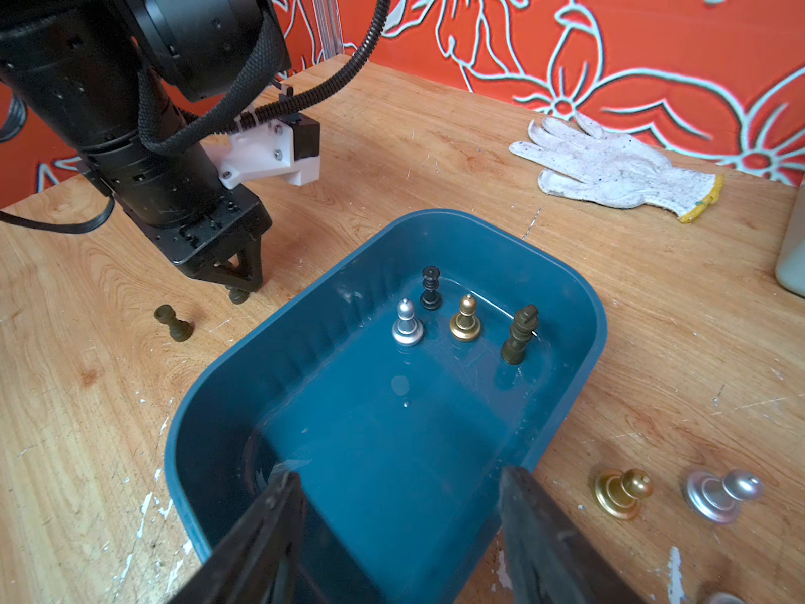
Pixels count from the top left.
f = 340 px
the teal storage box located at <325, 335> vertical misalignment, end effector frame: Down 5.5 centimetres
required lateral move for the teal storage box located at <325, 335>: Left
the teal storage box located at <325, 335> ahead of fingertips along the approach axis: 15.7 centimetres
